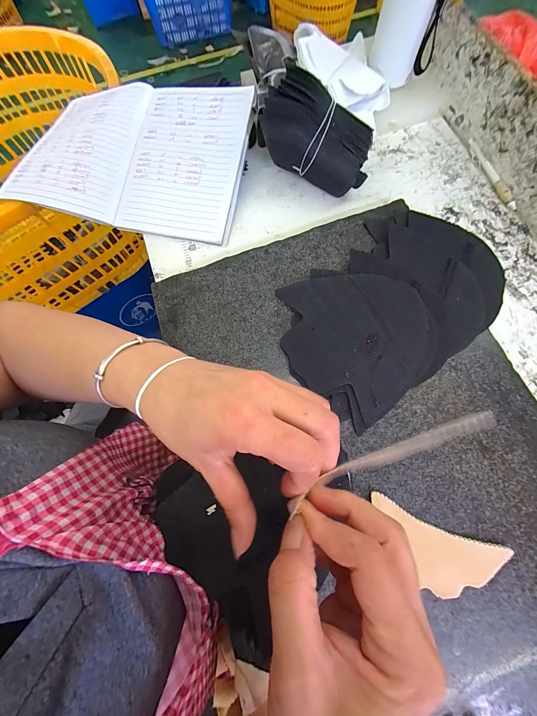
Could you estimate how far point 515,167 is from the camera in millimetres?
368

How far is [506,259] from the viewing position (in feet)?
1.190

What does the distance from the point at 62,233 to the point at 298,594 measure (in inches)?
24.08

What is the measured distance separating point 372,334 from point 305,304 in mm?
88

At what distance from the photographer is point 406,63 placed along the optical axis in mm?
409

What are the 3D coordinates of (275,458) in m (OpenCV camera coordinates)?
(0.004, 0.054, 0.136)

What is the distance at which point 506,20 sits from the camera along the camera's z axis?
598 millimetres

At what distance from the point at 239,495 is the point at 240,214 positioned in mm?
388

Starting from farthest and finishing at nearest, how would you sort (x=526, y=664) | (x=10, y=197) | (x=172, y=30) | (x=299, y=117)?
(x=172, y=30), (x=10, y=197), (x=299, y=117), (x=526, y=664)

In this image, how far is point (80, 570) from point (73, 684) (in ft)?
0.165

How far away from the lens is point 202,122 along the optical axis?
40.6 cm

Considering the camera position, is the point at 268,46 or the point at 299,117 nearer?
the point at 299,117

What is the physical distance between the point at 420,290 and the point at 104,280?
2.168ft

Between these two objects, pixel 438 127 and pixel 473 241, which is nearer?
pixel 473 241

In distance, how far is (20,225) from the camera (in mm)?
408

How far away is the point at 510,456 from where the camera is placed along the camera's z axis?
0.274 metres

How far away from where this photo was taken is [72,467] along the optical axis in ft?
0.647

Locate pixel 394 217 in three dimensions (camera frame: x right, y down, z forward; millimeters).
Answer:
(175, -194, 356)

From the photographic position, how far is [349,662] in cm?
11.3

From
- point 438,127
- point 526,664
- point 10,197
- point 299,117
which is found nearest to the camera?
point 526,664

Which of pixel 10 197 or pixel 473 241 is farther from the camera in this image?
pixel 10 197

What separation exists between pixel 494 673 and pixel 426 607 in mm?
70

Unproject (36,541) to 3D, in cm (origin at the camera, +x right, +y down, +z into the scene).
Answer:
(-13.3, 10.6, 14.9)
